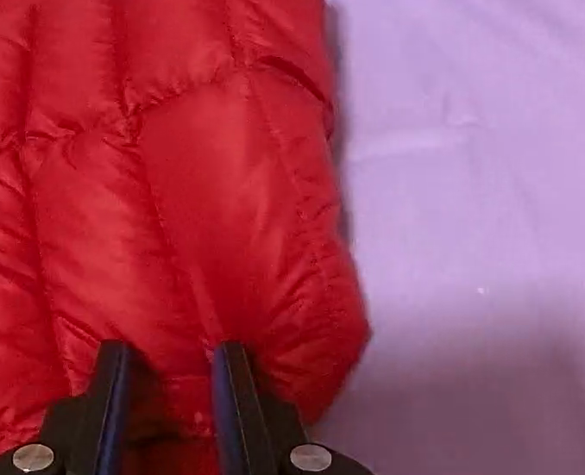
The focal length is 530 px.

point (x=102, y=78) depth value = 12.8 cm
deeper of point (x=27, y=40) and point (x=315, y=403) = point (x=27, y=40)
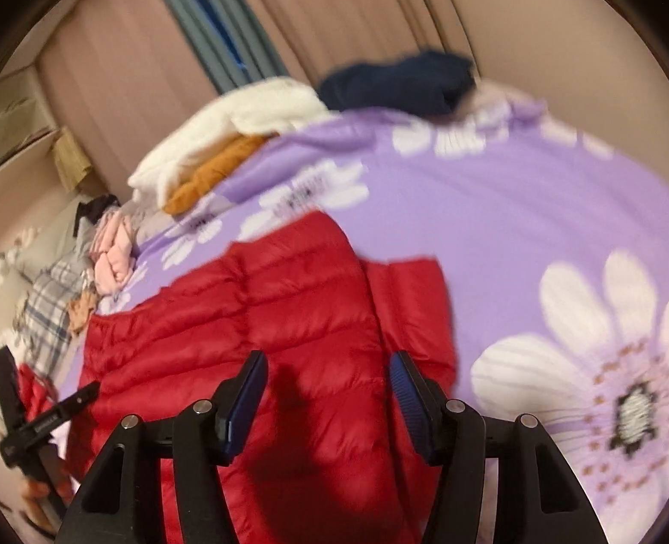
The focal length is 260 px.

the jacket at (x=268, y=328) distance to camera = 15.0 cm
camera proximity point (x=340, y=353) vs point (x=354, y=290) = point (x=340, y=353)
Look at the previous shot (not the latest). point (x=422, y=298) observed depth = 12.1 cm
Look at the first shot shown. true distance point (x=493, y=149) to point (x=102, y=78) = 10.6 cm
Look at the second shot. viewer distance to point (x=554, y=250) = 15.2 cm
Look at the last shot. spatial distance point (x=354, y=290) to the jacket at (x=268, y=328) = 5.5 cm
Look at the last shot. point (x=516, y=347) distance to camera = 12.7 cm
